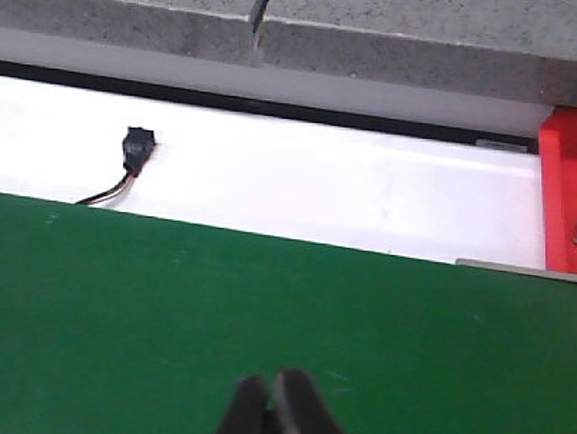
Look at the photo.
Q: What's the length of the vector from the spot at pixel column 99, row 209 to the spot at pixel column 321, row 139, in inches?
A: 8.2 in or so.
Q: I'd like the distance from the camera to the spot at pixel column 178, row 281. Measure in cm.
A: Maybe 37.9 cm.
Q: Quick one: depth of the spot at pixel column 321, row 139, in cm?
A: Estimated at 55.6 cm.
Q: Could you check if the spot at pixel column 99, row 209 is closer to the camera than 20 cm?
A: nope
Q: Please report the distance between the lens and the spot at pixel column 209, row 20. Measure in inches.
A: It's about 19.7 in away.
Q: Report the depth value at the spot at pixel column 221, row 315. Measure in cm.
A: 36.7 cm or so.
